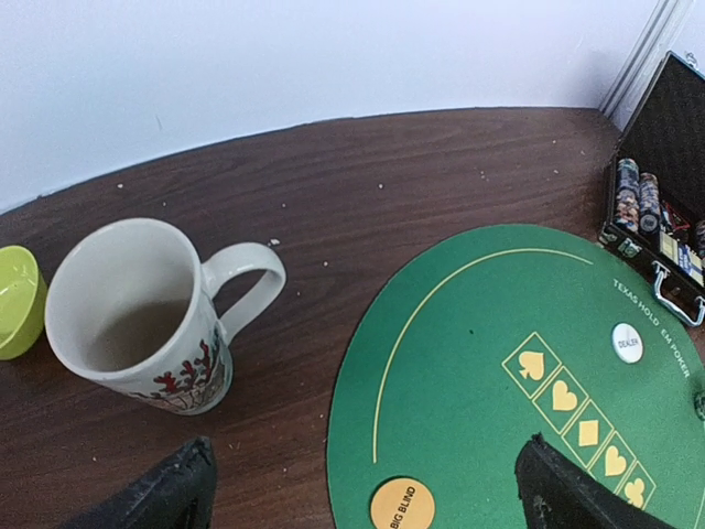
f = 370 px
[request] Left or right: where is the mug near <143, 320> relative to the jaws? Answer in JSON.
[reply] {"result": "left"}
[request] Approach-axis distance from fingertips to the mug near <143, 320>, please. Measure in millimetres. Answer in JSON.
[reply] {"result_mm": 130}
